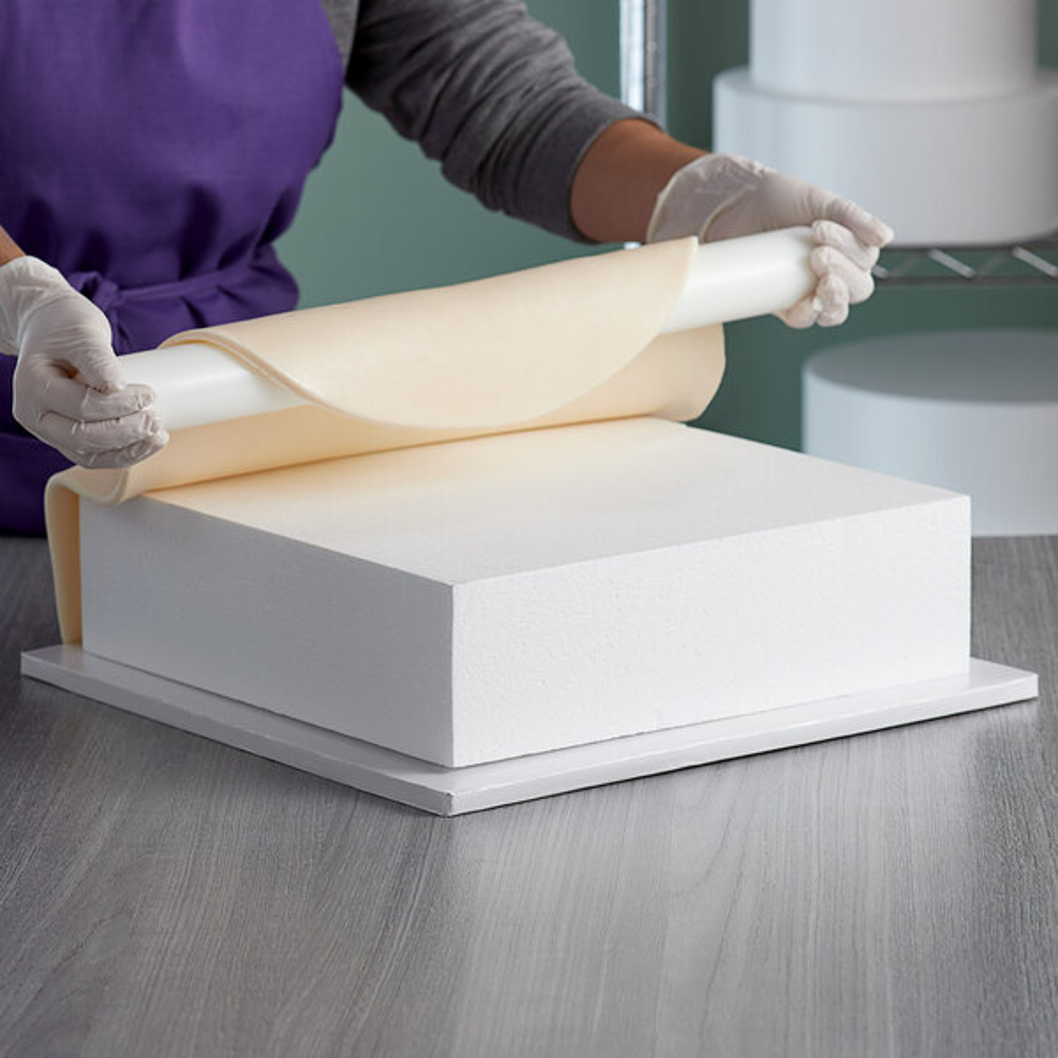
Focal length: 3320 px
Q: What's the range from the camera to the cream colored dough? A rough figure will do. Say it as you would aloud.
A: one hundred ninety-four centimetres
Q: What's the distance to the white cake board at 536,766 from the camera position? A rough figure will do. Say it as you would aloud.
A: one hundred eighty-three centimetres
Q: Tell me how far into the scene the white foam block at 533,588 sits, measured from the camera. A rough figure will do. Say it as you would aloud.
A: one hundred eighty centimetres
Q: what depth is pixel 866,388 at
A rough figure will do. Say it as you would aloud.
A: three hundred eight centimetres
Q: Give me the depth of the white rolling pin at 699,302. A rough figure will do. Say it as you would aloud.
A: two hundred six centimetres
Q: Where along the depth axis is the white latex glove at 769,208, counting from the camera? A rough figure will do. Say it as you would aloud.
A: two hundred thirty-three centimetres
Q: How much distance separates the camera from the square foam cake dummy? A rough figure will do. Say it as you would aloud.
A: one hundred ninety-nine centimetres
